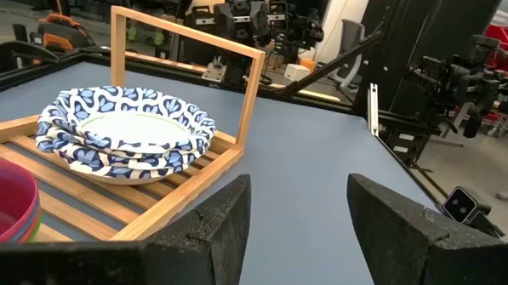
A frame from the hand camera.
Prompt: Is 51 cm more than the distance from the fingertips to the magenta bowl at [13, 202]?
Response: yes

